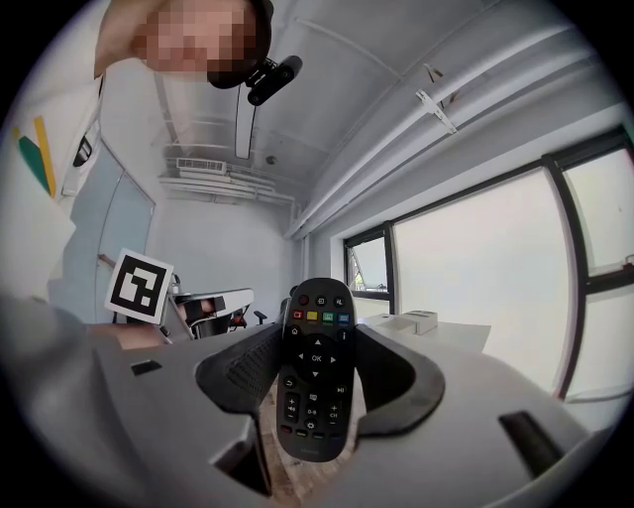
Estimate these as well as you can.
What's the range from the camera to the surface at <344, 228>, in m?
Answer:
2.058 m
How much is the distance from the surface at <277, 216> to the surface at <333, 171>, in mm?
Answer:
1563 mm
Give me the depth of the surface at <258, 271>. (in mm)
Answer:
2825 mm
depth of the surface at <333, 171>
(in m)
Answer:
2.237 m
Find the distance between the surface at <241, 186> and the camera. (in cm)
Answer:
245.1 cm
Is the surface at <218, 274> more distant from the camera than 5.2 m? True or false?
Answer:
false
